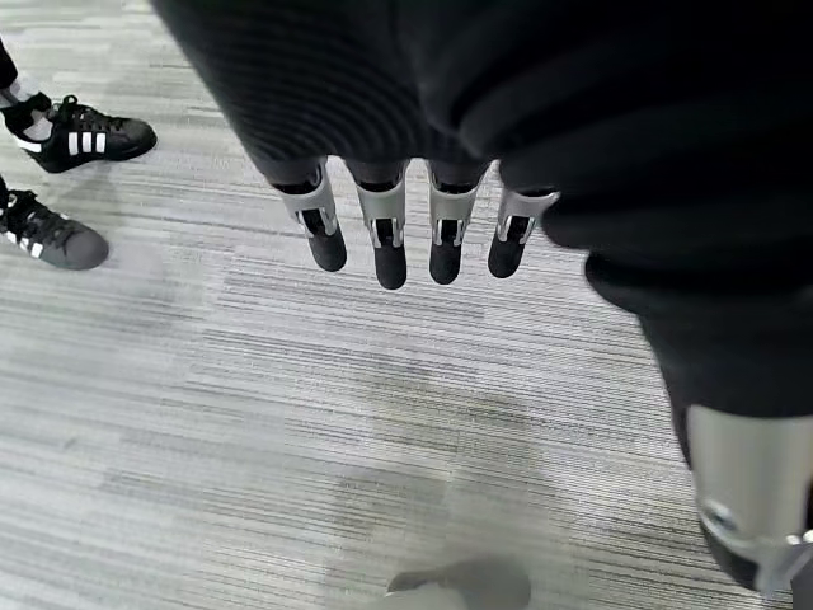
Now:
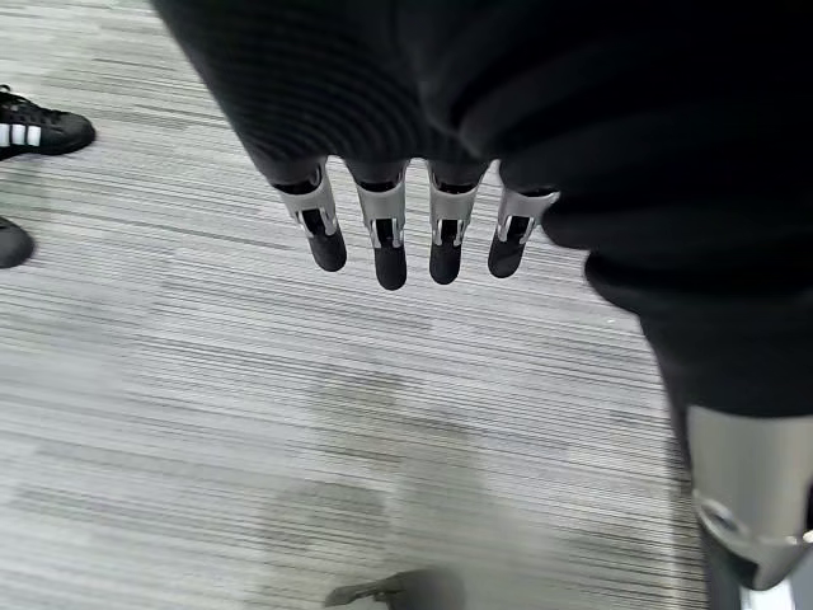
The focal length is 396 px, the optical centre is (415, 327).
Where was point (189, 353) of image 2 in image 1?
[253, 346]
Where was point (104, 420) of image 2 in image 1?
[180, 409]
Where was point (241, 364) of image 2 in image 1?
[301, 355]
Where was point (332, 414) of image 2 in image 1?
[388, 404]
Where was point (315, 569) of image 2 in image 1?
[379, 554]
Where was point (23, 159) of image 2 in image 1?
[93, 166]
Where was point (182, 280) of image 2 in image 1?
[242, 276]
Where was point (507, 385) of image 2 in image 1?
[566, 374]
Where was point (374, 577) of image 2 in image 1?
[434, 564]
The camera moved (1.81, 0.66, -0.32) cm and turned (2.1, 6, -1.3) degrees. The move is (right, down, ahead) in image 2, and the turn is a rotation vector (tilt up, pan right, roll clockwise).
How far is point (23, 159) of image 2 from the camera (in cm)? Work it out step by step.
Match in image 1: (93, 166)
Lens distortion: small
Corrected for the turn = (93, 166) rotated by (-2.1, -6, 1.3) degrees = (27, 160)
Disparity in x = 27 - 23 = 4 px, too small to triangulate
Depth ≈ 71.4 cm
